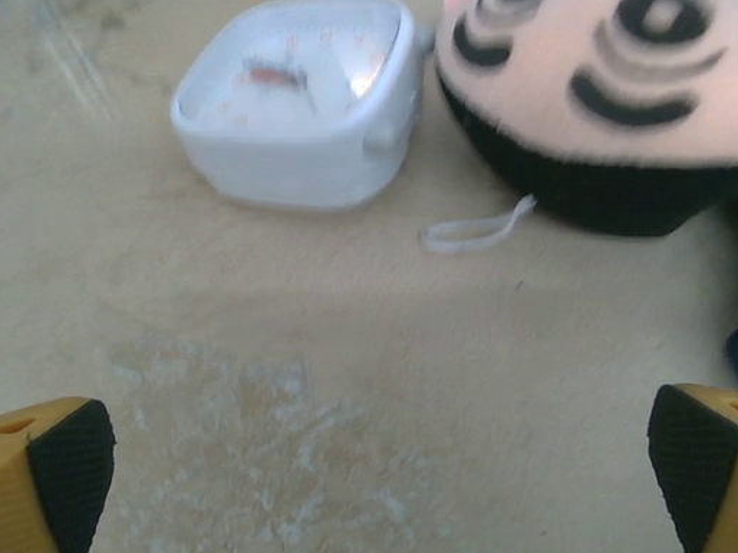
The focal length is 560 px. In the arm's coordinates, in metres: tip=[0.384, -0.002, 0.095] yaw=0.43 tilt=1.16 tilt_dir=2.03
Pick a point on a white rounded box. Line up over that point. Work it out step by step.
White rounded box: pixel (297, 99)
Going straight down, the gripper lands at: (404, 526)
Error right in the image ≈ -0.035 m
Error up in the image ≈ 0.138 m
Image right, in the arm's axes = (cos(yaw), sin(yaw)) = (cos(0.43), sin(0.43)) = (0.909, 0.417)
Image up, in the arm's axes = (-sin(yaw), cos(yaw)) = (-0.417, 0.909)
Move = error right * image right + error up * image up = -0.035 * (0.909, 0.417) + 0.138 * (-0.417, 0.909) = (-0.089, 0.111) m
Goal = tip + move = (0.384, -0.002) + (-0.089, 0.111) = (0.295, 0.109) m
Distance to move = sqrt((-0.089)^2 + 0.111^2) = 0.142 m
Lined up before moving (within 0.02 m)? 0.142 >= 0.02, so no
